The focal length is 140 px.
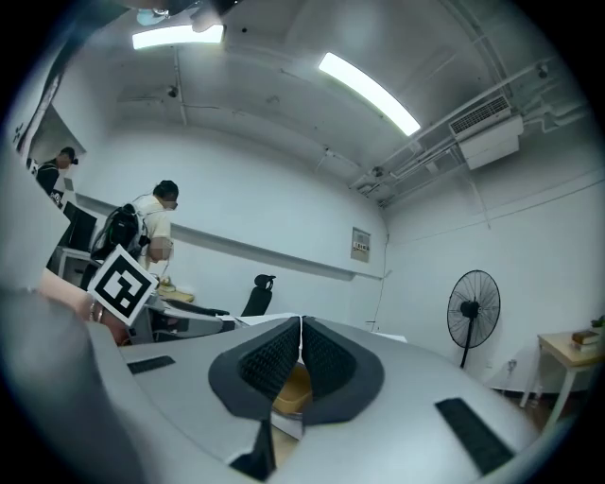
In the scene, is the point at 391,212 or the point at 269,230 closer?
the point at 269,230

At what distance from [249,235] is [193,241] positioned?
699mm

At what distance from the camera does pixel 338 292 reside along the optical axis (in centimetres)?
214.9

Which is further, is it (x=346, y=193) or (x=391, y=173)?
(x=346, y=193)

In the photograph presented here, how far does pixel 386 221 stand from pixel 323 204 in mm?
1524

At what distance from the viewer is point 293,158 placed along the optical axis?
2.114 m

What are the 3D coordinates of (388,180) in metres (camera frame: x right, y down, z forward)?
(1.533, -1.125, 2.173)

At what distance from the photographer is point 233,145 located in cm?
175.0

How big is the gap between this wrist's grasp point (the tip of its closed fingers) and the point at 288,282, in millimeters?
1831

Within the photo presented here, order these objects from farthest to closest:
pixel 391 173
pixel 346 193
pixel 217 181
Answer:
pixel 346 193
pixel 391 173
pixel 217 181

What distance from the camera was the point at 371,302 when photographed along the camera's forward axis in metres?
2.283

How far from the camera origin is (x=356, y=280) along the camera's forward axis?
225.7 centimetres

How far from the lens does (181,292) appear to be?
51.16 inches

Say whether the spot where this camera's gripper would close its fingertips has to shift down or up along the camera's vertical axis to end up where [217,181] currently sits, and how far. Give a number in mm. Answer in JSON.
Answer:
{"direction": "up", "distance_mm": 864}

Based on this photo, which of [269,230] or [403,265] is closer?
[269,230]

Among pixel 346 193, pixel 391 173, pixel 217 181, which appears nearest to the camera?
pixel 217 181

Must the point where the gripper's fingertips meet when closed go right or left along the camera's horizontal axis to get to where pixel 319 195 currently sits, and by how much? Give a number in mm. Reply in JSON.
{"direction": "right", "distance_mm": 286}

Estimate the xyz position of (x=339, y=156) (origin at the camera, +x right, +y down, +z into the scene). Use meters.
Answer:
(0.548, -1.275, 1.859)

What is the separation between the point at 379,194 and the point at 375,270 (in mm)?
1487

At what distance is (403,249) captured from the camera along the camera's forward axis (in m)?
2.220

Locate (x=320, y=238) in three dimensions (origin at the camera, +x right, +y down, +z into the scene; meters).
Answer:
(0.269, -0.071, 2.039)

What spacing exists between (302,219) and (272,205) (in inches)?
17.58

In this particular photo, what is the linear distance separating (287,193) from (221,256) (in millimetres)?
1223

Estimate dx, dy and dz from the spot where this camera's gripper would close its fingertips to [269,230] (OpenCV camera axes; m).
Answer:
(-0.403, -0.223, 1.665)

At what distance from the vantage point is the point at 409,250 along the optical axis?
6.873 ft

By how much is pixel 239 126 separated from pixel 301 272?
7.680 feet

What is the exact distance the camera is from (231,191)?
5.420 feet
